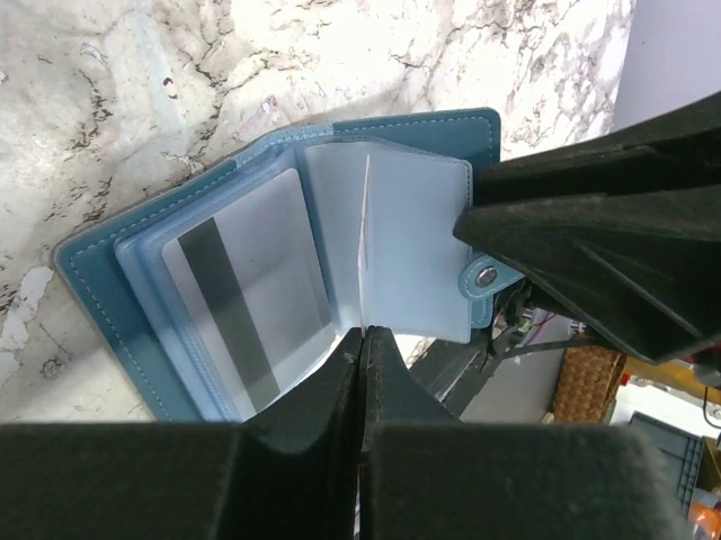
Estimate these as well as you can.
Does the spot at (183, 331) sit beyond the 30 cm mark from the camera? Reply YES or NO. NO
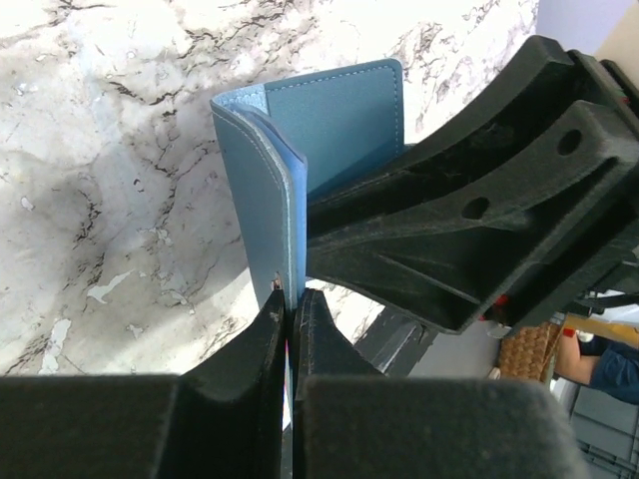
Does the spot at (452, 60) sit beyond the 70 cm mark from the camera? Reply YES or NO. NO
